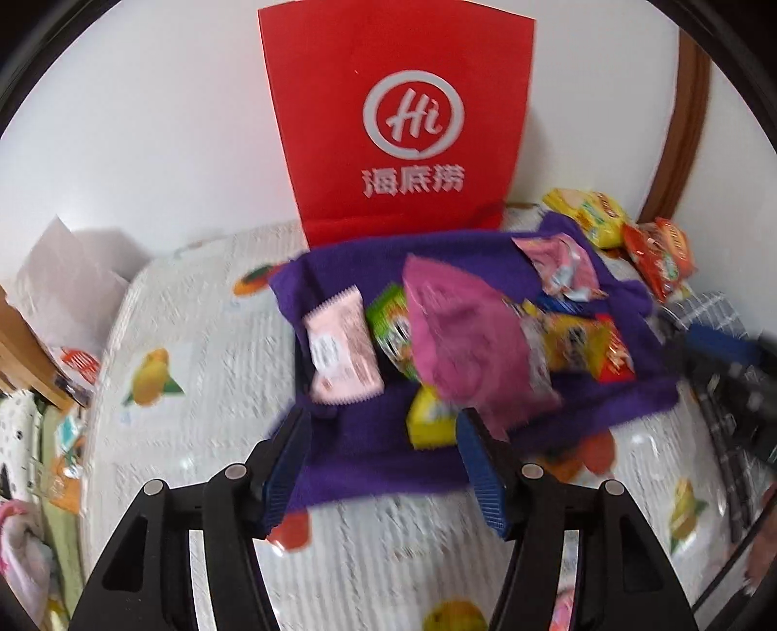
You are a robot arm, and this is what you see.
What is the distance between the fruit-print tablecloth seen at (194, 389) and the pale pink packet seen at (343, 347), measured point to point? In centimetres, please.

15.0 centimetres.

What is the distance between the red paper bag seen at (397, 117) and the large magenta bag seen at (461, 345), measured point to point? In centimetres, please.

18.9 centimetres.

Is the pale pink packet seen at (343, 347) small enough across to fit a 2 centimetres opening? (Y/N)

N.

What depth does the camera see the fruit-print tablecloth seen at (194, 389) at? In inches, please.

9.0 inches.

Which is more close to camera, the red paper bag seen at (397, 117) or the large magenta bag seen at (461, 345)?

The large magenta bag.

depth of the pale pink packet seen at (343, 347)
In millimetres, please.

203 millimetres.

